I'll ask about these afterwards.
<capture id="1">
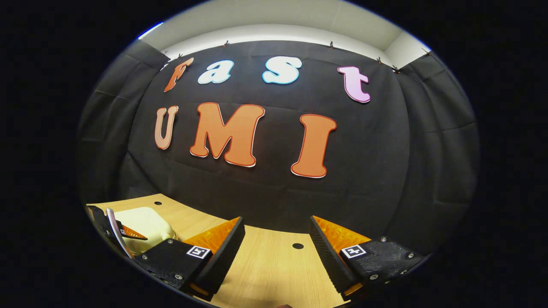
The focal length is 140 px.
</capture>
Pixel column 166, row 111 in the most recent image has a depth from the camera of 67.2 cm.
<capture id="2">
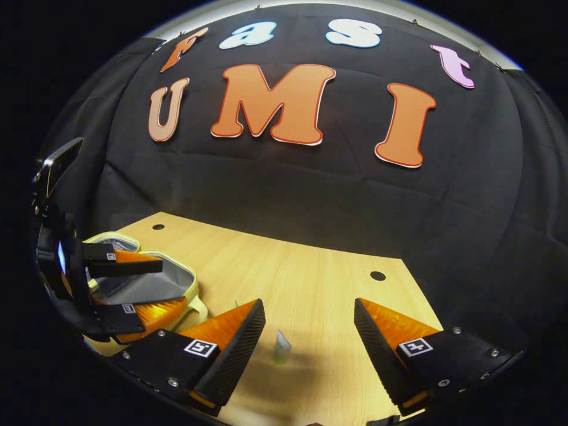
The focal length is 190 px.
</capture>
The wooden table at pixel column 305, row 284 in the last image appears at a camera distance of 48.7 cm.
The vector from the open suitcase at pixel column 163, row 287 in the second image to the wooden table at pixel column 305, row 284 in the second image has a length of 38.3 cm.
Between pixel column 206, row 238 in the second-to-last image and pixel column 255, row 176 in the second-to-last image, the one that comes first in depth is pixel column 206, row 238 in the second-to-last image.
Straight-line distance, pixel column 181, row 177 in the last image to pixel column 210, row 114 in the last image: 31.5 cm.
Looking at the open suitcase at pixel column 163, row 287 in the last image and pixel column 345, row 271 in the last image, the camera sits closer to the open suitcase at pixel column 163, row 287 in the last image.
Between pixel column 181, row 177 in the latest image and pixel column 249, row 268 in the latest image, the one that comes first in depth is pixel column 249, row 268 in the latest image.
